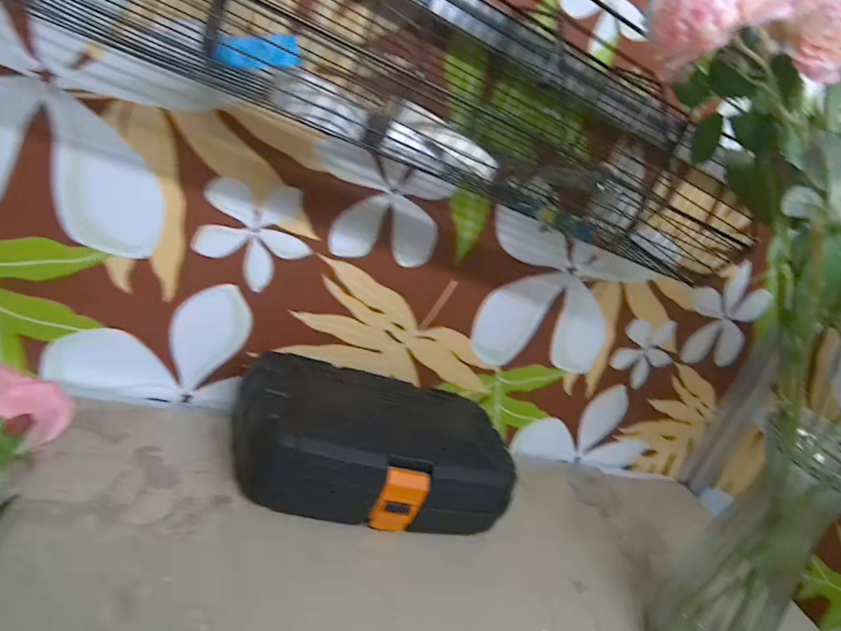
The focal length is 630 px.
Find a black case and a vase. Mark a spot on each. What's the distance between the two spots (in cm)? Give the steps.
Black case: pixel (329, 425), depth ≈ 49.8 cm
Vase: pixel (727, 588), depth ≈ 52.2 cm
Gap in the image plane ≈ 35.1 cm
Depth gap = 52.2 − 49.8 = 2.4 cm
Straight-line distance = √(gap in the image plane² + depth gap²) = √(35.1² + 2.4²) = 35.2 cm
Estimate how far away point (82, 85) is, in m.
0.45
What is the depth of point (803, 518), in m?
0.49
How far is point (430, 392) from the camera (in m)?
0.63
